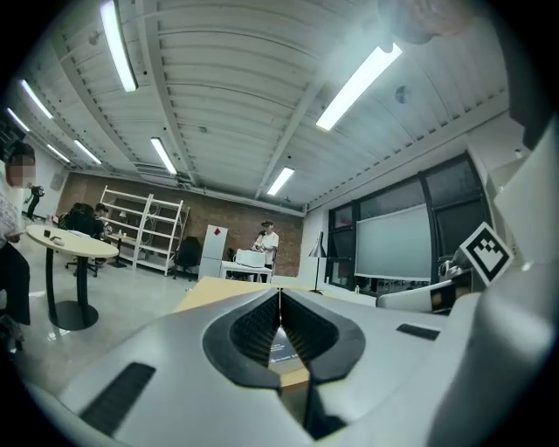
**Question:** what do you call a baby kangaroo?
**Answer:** a joey

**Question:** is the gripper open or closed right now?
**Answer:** the gripper looks partly open, with a gap between its two black fingers.

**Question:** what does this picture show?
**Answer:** it shows a gripper's view of an office or lab-like room with people, tables, shelves and long ceiling lights.

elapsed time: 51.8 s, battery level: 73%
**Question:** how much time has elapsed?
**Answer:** 51.8 seconds have elapsed.

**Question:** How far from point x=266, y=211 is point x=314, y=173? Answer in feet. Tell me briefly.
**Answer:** Estimated: 7.1 ft.

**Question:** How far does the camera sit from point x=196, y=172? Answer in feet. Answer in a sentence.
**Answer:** Point x=196, y=172 sits about 9.7 ft away.

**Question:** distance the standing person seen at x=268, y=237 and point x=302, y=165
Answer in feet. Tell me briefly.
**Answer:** Around 5.5 ft, point to point.

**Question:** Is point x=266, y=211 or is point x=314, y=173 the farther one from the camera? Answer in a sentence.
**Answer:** Point x=266, y=211 is further.

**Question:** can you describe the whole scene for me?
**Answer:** it's a wide fisheye view of a large indoor workspace with a white ribbed ceiling, long bright lights and a brick wall at the back. a gripper with black ridged fingers fills the bottom, with a light wood table just beyond it. there are a few people around the room, plus white shelving, a round table on the left and dark-framed windows on the right.

